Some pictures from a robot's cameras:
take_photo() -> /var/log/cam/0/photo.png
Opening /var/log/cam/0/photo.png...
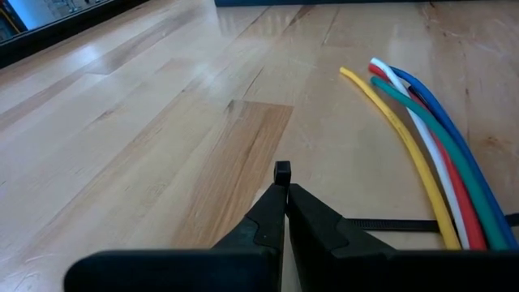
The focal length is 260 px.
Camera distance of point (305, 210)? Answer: about 0.078 m
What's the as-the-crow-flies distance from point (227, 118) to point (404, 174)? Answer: about 0.115 m
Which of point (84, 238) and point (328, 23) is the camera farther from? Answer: point (328, 23)
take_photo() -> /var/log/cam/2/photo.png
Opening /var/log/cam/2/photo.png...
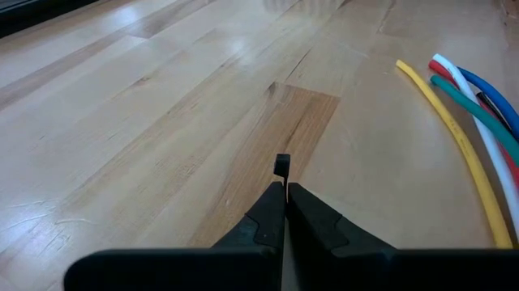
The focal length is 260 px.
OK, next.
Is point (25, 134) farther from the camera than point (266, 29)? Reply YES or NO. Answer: NO
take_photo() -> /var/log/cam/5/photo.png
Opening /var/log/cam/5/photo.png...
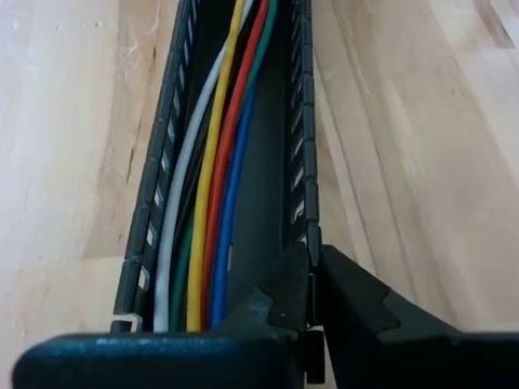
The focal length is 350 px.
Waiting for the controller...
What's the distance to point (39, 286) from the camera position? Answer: about 0.132 m
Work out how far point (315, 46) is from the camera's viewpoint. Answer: about 0.196 m
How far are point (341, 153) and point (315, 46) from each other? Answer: about 0.071 m
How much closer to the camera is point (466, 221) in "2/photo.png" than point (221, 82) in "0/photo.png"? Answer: 0.114 m
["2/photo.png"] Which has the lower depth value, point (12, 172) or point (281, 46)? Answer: point (12, 172)
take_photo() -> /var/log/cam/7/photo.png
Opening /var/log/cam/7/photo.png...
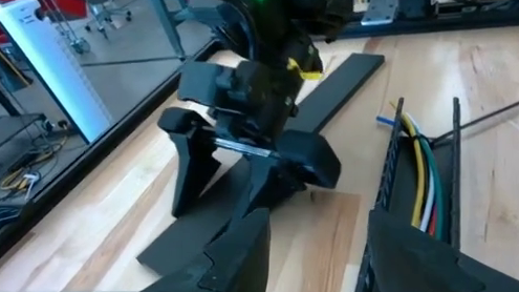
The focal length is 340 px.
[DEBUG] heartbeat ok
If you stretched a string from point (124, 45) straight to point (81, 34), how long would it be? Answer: about 0.984 m
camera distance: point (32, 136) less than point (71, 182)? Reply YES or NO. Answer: NO
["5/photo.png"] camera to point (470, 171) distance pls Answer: about 0.169 m
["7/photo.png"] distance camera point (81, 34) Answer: about 4.446 m
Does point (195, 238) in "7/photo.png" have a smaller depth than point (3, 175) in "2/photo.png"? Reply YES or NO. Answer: NO
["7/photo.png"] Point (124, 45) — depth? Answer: about 3.857 m
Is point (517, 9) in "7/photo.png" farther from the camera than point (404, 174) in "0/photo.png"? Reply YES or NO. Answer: YES
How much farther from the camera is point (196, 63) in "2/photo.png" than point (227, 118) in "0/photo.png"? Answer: 0.028 m
